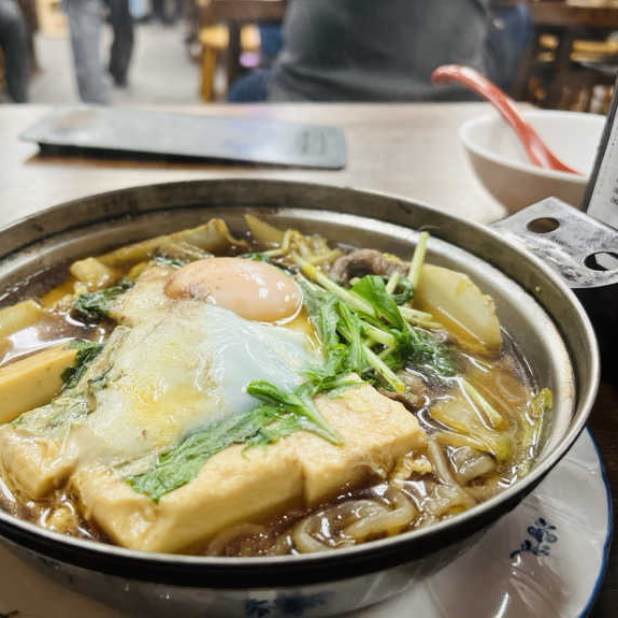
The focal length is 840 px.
Estimate depth: the red spoon. Reply in plain English.
Roughly 0.449m.
